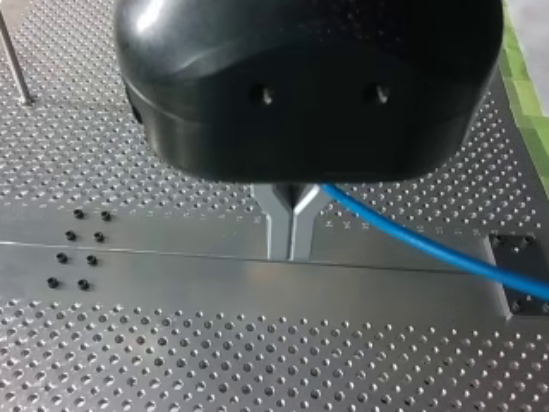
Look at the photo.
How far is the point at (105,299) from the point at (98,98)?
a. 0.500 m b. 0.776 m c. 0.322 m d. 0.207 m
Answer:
c. 0.322 m
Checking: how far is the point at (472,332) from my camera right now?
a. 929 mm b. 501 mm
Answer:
b. 501 mm
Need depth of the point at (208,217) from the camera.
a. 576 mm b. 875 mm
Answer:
a. 576 mm
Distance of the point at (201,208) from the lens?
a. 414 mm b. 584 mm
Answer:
b. 584 mm
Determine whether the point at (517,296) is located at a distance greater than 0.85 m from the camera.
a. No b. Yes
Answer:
a. No
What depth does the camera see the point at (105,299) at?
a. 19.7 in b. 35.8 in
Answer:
a. 19.7 in
